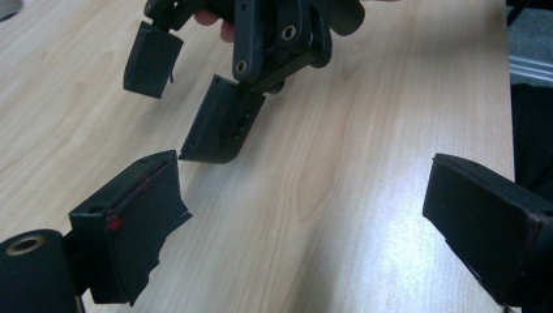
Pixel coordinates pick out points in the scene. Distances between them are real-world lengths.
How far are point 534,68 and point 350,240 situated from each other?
1.169 m

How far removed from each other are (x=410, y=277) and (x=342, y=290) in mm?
40

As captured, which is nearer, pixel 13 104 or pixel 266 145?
pixel 266 145

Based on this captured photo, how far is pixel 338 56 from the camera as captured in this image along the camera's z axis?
252 millimetres

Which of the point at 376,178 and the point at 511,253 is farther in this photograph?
the point at 376,178

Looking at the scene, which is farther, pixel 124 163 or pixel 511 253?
pixel 124 163

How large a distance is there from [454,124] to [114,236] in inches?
9.05

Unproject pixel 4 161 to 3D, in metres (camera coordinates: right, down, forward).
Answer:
(-0.208, 0.003, 0.215)

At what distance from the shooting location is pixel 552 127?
0.767 ft

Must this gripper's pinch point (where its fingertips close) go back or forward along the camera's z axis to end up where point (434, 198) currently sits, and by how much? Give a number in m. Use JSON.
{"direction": "back", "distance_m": 0.023}

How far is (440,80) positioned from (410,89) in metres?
0.028

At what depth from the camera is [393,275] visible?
16.3 centimetres

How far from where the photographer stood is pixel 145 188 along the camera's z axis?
75mm

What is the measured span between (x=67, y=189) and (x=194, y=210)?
97mm

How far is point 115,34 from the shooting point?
0.284 m

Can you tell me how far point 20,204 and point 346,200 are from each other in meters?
0.225

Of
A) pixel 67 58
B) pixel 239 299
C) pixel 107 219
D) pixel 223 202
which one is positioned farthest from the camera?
pixel 67 58

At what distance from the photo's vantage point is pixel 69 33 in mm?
289

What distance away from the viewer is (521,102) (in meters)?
0.245

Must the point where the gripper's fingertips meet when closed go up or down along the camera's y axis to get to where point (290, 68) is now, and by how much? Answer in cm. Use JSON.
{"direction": "up", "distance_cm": 4.0}

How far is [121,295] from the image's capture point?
65 millimetres

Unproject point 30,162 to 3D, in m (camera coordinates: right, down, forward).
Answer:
(-0.187, 0.004, 0.213)

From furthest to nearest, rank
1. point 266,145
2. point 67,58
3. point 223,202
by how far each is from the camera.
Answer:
point 67,58, point 266,145, point 223,202

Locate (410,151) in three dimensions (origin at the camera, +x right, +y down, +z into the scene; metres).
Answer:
(0.095, -0.003, 0.202)

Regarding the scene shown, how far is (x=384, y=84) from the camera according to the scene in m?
0.234

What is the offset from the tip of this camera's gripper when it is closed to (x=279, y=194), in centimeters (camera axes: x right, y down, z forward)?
(-0.7, 1.8, 7.7)

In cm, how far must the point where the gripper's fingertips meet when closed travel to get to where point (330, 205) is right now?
8.0
